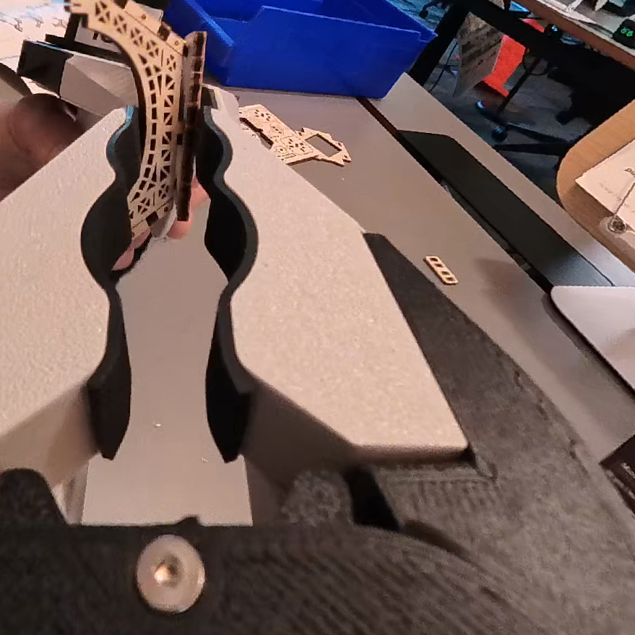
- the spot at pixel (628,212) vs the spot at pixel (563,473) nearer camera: the spot at pixel (563,473)
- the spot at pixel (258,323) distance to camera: 8.1 centimetres
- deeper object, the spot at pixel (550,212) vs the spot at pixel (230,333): the spot at pixel (550,212)
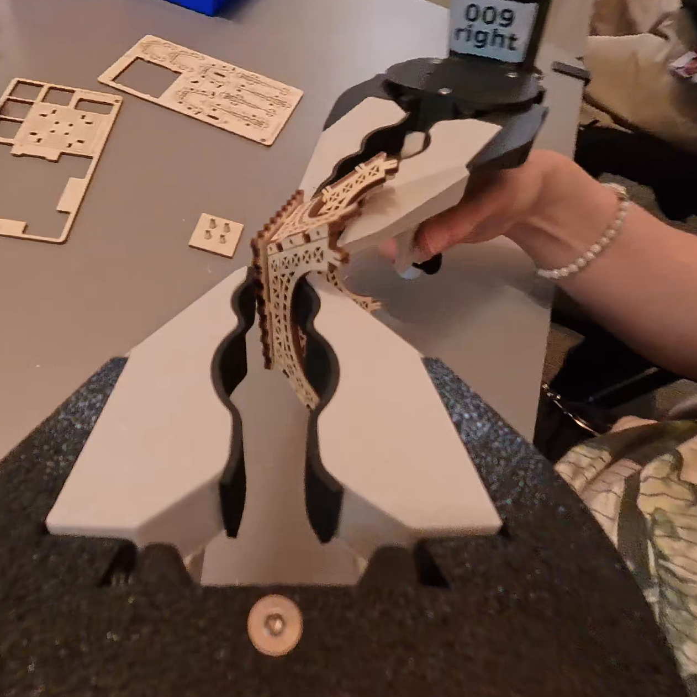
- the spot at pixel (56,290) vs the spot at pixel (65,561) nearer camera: the spot at pixel (65,561)
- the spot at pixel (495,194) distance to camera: 24.0 centimetres
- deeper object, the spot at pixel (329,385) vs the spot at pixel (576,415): the spot at pixel (576,415)
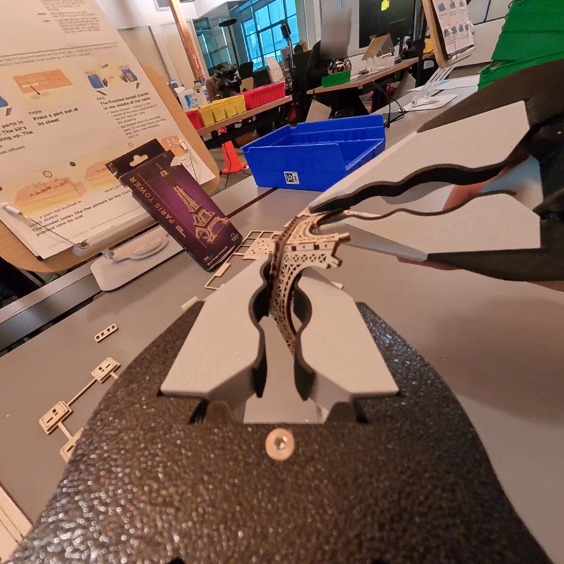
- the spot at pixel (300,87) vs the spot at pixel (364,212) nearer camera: the spot at pixel (364,212)
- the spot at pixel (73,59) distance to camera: 34.6 centimetres
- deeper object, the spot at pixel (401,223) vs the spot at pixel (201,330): the spot at pixel (401,223)
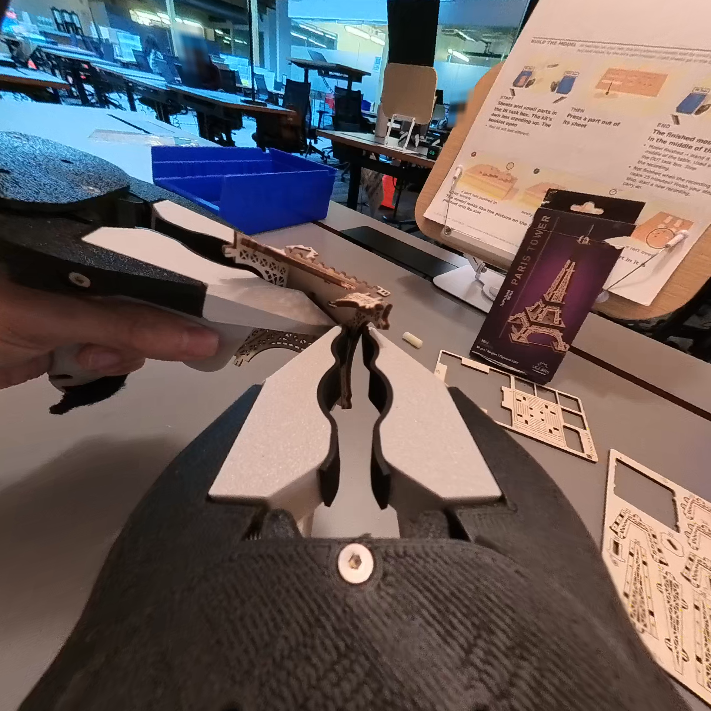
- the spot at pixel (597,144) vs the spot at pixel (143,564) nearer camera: the spot at pixel (143,564)
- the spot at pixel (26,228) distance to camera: 9.3 centimetres
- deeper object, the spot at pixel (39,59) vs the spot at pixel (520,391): the spot at pixel (39,59)
